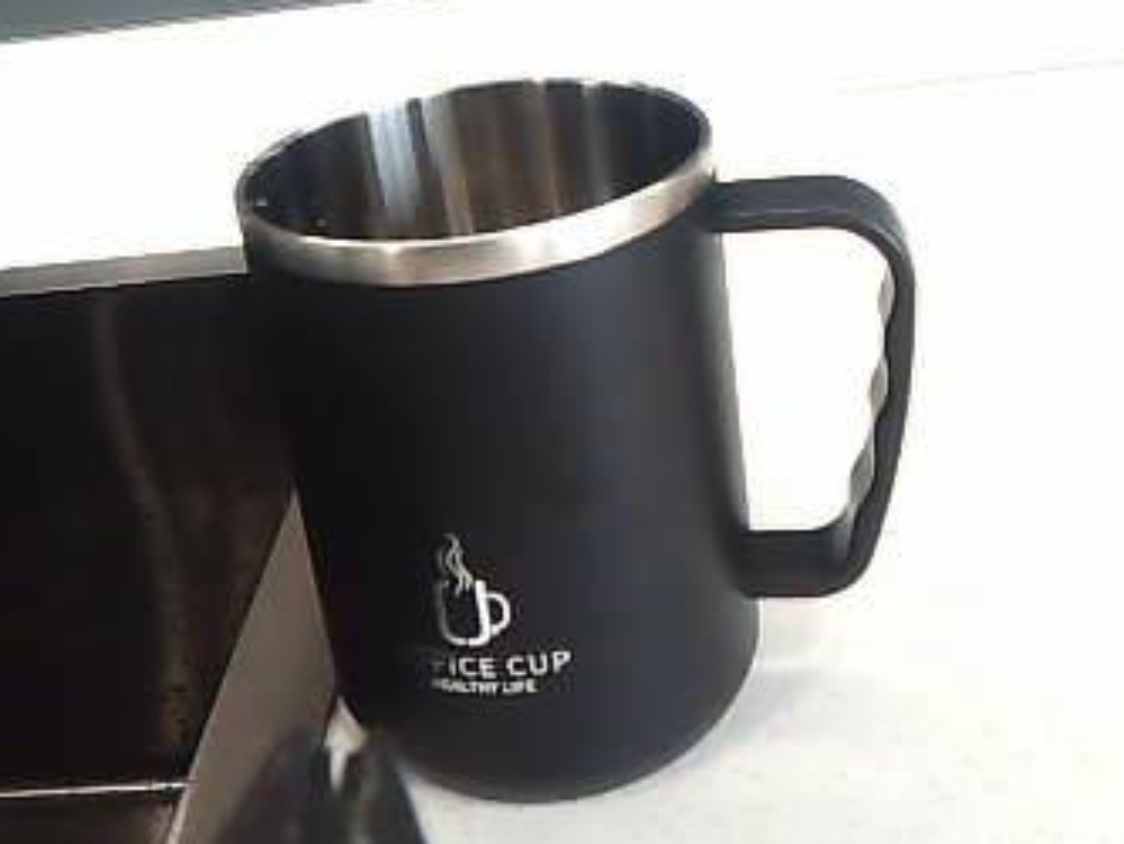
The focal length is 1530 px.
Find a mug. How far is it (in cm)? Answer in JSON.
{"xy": [487, 265], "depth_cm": 23.0}
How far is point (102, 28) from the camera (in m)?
0.638
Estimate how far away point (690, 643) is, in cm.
26.7
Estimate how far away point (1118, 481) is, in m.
0.338
